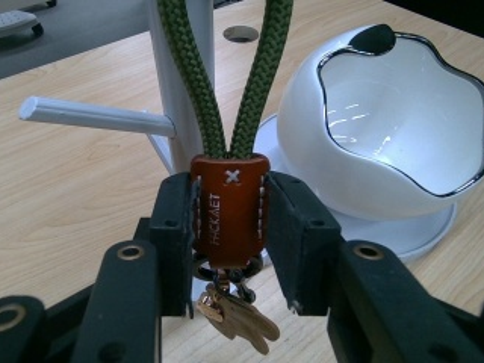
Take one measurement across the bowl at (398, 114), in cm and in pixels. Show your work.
Actual size: about 12.0 cm
Edges: (301, 64), (467, 191)
Size in the image = sqrt((467 - 301)^2 + (191 - 64)^2) = 209 px
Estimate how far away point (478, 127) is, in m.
0.214
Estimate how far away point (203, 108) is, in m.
0.090
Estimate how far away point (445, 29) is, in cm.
44.1
